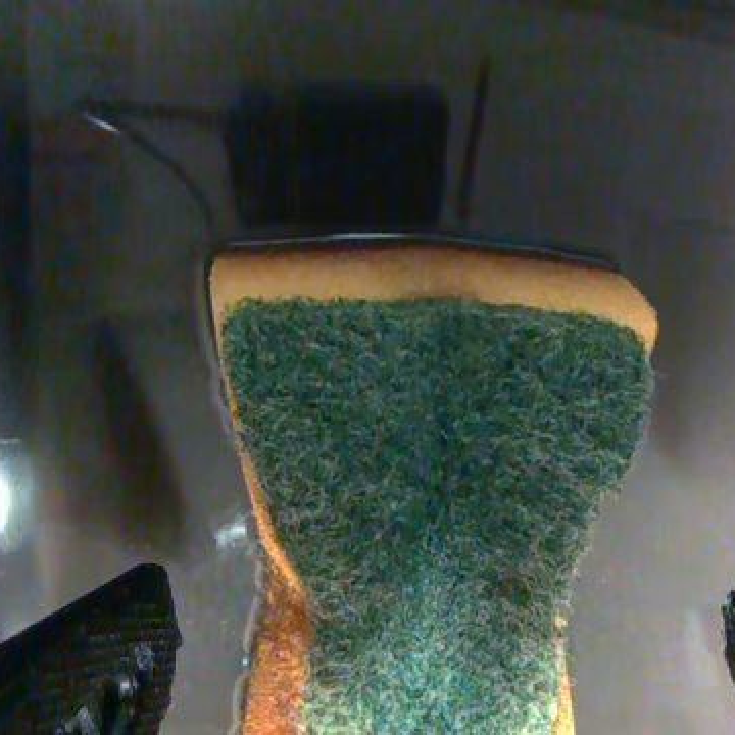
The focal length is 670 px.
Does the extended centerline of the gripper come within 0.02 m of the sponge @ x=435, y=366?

No

